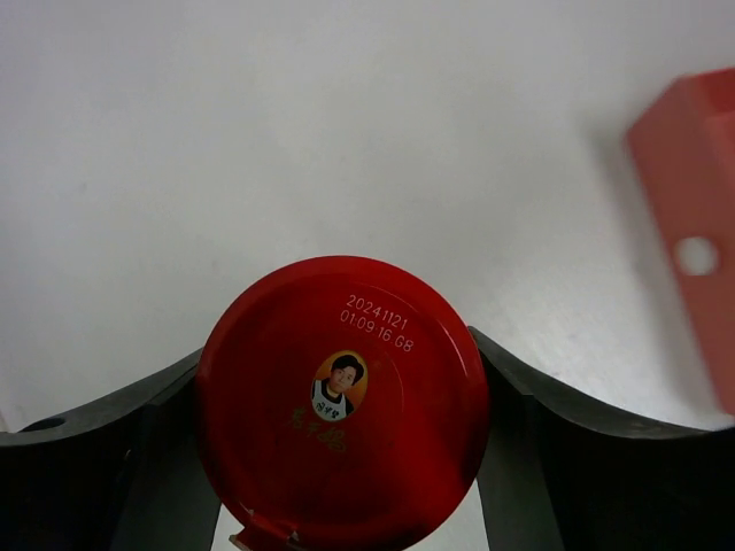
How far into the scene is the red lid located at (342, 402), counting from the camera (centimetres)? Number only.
9.7
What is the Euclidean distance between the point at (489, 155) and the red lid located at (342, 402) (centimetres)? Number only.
24.3
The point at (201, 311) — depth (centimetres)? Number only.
28.9
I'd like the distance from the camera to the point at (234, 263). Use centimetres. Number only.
29.4
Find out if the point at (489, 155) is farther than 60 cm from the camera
no
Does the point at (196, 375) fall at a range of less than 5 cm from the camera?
no
